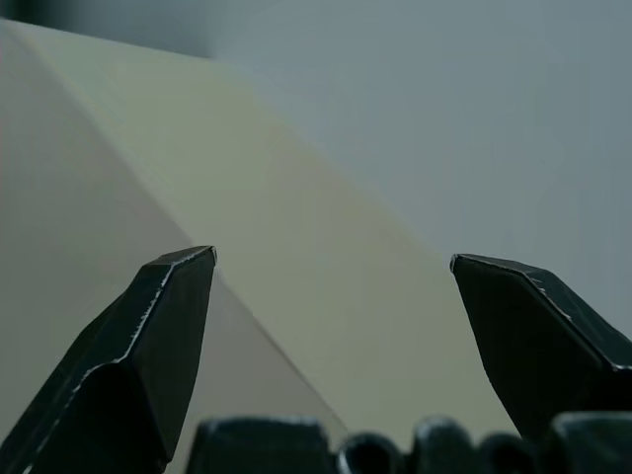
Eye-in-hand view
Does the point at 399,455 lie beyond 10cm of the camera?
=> no
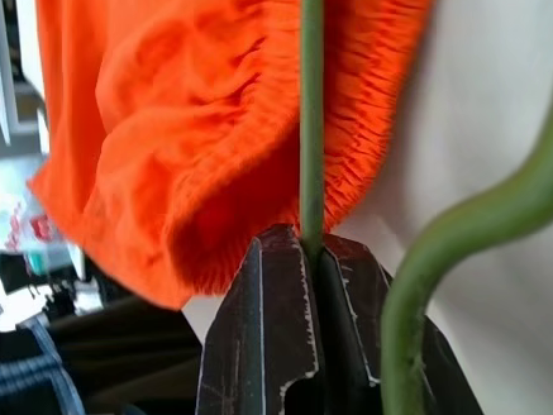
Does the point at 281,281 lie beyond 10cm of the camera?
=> no
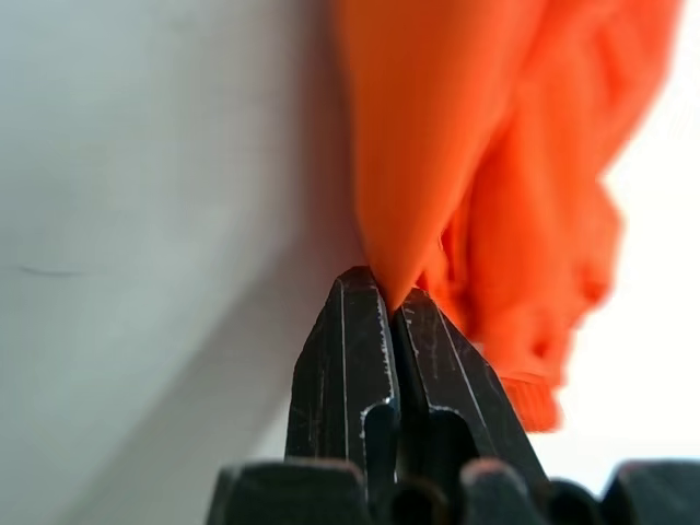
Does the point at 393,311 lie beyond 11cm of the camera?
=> no
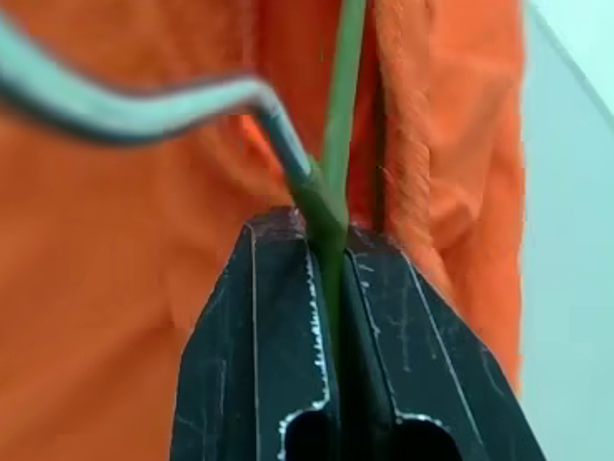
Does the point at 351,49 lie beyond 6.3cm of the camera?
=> yes
